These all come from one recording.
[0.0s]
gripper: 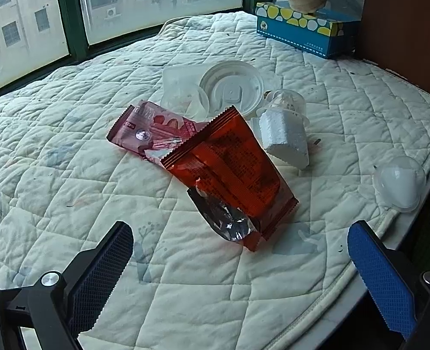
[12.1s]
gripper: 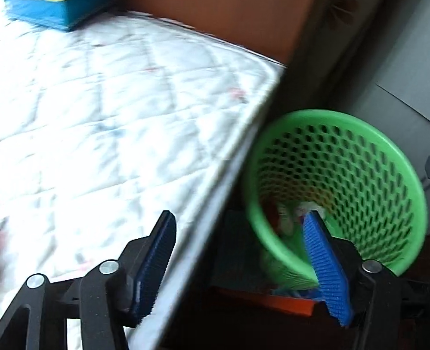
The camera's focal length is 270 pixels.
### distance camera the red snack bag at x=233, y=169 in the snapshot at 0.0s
23.0cm

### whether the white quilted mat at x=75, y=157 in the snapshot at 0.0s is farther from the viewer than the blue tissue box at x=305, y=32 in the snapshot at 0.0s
No

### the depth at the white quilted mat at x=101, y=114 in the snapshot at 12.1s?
24.8cm

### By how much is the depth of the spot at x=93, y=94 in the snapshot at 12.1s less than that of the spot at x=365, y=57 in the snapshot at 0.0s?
24.8cm

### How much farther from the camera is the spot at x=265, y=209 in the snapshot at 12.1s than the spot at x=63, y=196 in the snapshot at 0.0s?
18.6cm

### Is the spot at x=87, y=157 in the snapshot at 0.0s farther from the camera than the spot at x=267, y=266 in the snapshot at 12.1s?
No

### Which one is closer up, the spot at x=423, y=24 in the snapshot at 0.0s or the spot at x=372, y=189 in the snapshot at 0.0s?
The spot at x=372, y=189 in the snapshot at 0.0s

